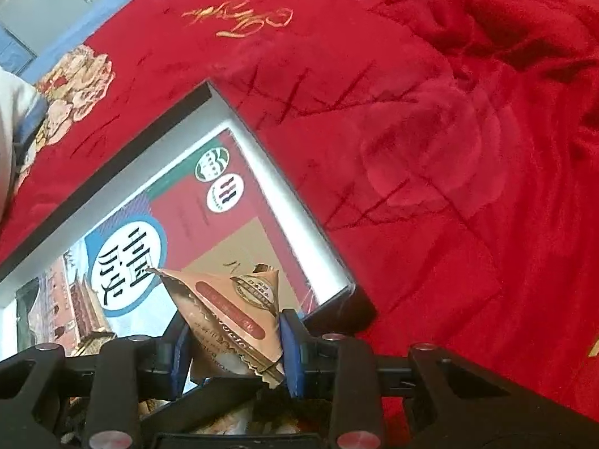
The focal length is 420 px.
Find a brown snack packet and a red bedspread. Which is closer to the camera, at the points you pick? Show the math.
Brown snack packet: pixel (231, 313), depth: about 12.7 cm
Red bedspread: pixel (483, 129), depth: about 20.3 cm
Compare the depths: 12.7 < 20.3
Closer to the camera: brown snack packet
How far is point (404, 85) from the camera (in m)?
0.249
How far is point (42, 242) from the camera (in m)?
0.360
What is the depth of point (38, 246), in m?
0.360
